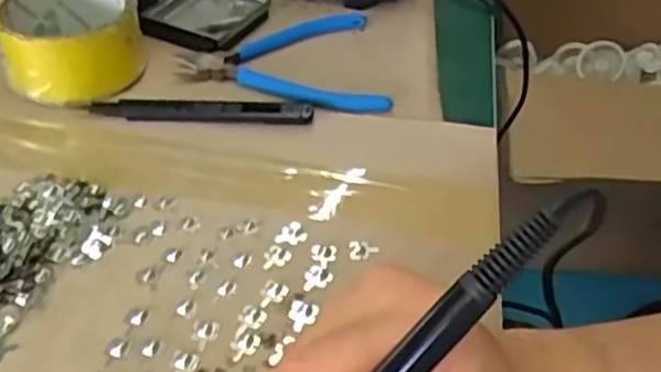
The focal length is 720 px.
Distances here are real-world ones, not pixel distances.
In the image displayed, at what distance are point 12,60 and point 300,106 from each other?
0.598 feet

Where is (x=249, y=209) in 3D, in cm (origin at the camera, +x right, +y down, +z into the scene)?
(-4.4, 1.2, 40.3)

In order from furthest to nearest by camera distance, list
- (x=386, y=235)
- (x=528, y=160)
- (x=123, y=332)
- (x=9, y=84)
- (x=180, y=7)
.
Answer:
(x=528, y=160)
(x=180, y=7)
(x=9, y=84)
(x=386, y=235)
(x=123, y=332)

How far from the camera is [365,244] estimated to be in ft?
1.27

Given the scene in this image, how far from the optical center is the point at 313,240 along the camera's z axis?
390 mm

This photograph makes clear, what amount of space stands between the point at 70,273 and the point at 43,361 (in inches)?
2.00

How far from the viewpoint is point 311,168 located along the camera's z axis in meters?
0.43

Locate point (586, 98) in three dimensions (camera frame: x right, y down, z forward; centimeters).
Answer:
(38.4, -13.0, 105.3)

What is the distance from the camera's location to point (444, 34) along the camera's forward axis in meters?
0.56

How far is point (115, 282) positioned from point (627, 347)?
242 mm

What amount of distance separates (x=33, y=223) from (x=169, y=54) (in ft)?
0.56

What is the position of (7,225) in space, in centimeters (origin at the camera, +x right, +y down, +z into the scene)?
(-16.5, 2.0, 38.8)

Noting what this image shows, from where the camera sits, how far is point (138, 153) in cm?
43.6

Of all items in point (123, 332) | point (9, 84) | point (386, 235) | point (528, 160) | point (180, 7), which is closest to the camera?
point (123, 332)

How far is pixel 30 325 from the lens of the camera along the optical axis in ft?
1.15

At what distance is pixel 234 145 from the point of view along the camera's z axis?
1.457ft

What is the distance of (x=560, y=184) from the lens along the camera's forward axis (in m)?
0.93

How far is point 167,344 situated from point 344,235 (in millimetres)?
107

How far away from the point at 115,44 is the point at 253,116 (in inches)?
3.90

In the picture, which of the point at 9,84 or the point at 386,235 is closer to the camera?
the point at 386,235

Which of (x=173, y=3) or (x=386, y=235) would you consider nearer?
(x=386, y=235)

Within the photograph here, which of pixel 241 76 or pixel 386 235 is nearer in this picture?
pixel 386 235

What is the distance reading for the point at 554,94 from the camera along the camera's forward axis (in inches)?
40.03
